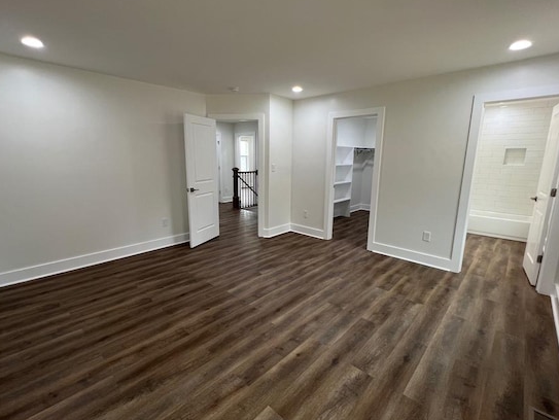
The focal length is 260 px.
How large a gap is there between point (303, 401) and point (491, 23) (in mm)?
2951

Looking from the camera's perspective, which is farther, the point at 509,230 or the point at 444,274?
the point at 509,230

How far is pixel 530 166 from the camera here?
4877 millimetres

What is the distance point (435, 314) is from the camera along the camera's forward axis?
8.22 ft

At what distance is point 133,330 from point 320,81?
11.7 ft

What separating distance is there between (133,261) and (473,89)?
474 cm

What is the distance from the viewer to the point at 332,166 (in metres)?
4.42

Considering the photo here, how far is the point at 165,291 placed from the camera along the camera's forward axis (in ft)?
9.09

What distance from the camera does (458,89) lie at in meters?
3.13

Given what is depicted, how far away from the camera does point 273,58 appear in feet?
8.83

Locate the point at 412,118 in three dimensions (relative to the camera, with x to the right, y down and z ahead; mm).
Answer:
(1755, -1217, 3513)

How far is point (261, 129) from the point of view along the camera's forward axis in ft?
14.3

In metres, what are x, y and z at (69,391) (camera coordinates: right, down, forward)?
(-1.30, 1.12, 1.58)

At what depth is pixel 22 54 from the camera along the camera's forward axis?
8.36 ft

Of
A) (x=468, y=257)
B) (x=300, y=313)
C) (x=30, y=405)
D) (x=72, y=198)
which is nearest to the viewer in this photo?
(x=30, y=405)

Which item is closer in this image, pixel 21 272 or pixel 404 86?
pixel 21 272

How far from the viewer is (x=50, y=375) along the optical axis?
1.69m

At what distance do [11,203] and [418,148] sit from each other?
4885 mm

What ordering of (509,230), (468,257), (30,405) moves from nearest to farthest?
1. (30,405)
2. (468,257)
3. (509,230)

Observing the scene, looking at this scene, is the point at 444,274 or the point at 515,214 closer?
the point at 444,274

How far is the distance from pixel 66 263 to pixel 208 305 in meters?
2.09

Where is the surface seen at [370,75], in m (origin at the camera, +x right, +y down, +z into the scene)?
(1.12, -1.69, 3.28)

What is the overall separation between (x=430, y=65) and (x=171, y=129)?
3482 mm
